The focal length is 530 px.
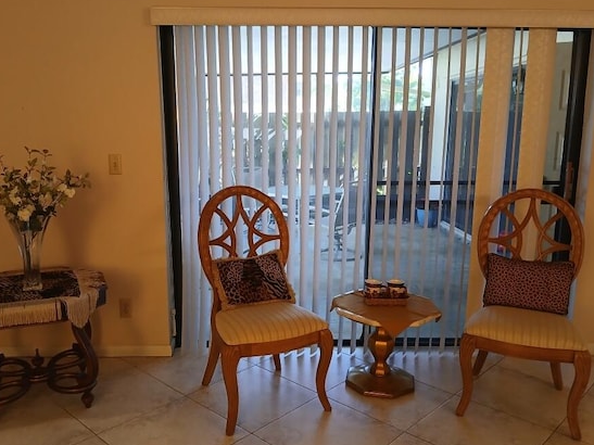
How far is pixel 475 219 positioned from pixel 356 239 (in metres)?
0.69

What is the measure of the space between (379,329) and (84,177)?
5.50 feet

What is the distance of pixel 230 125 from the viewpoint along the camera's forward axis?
2941 mm

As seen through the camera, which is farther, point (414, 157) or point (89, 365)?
point (414, 157)

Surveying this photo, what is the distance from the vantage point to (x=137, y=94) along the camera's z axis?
9.39ft

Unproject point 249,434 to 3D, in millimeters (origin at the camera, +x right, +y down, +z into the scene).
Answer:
(-212, 939, 2336)

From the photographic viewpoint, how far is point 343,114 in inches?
117

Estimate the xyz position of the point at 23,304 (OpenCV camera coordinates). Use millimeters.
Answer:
(-1203, 360, 2308)

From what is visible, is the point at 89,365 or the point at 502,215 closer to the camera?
the point at 89,365

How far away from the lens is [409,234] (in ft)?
10.1

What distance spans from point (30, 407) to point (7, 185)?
1.07 metres

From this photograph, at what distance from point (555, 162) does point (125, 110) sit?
8.17 feet

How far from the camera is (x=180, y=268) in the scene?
316cm

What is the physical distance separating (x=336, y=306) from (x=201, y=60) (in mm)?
1499

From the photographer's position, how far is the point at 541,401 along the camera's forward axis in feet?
8.78

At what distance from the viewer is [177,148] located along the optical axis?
301 cm

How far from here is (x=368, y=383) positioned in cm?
274

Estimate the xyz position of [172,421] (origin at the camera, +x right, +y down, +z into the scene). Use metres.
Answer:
(-0.58, 0.92, 2.43)

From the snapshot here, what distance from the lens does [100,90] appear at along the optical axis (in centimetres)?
285

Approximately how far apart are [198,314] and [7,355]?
1126 mm

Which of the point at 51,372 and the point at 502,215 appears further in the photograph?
the point at 502,215
